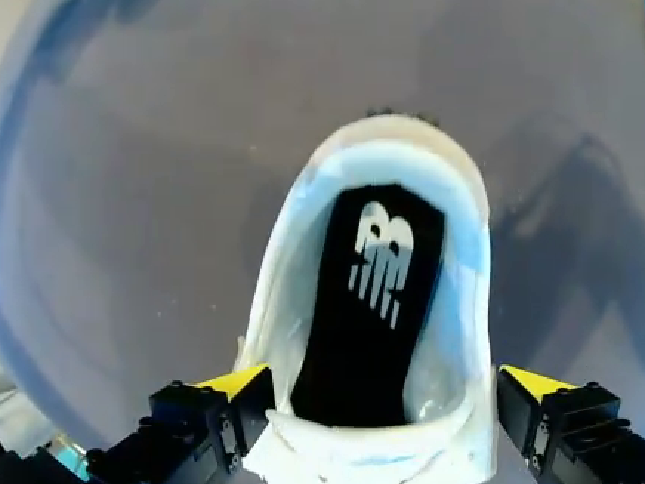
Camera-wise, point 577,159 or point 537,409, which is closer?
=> Point 537,409.
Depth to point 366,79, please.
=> Approx. 18.1 cm.
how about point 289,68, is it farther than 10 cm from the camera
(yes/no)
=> Yes.
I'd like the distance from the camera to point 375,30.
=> Approx. 17.6 cm.
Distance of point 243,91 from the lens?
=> Approx. 19.2 cm.
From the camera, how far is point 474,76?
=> Approx. 17.1 cm.
